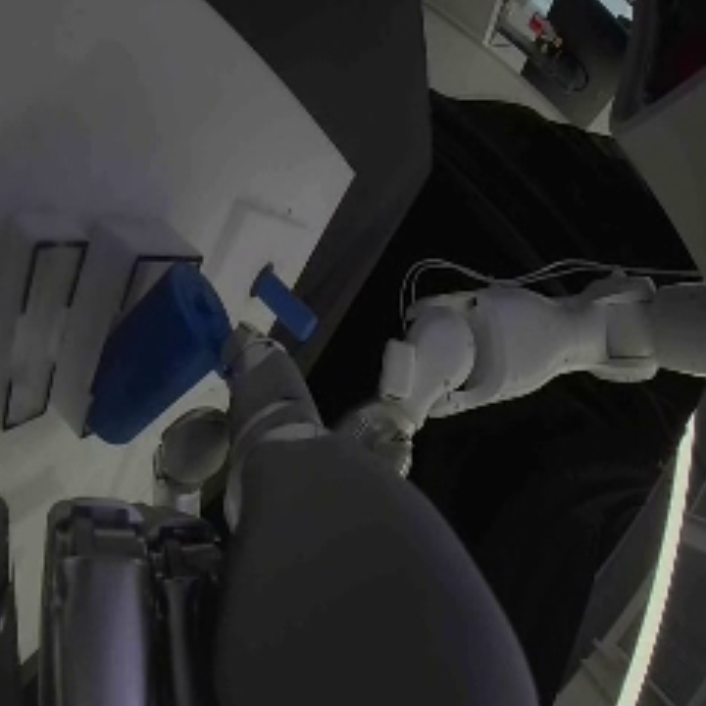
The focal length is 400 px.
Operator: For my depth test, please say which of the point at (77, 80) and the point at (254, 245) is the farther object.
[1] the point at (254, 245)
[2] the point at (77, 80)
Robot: [1]
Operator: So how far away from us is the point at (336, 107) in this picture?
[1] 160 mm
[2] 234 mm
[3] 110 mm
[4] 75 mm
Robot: [2]
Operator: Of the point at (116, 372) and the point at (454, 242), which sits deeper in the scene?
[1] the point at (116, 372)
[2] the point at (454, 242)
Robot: [2]
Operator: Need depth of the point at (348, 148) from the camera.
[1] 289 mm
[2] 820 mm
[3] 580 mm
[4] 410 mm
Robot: [1]
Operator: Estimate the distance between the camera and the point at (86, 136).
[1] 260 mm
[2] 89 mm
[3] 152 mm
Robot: [2]
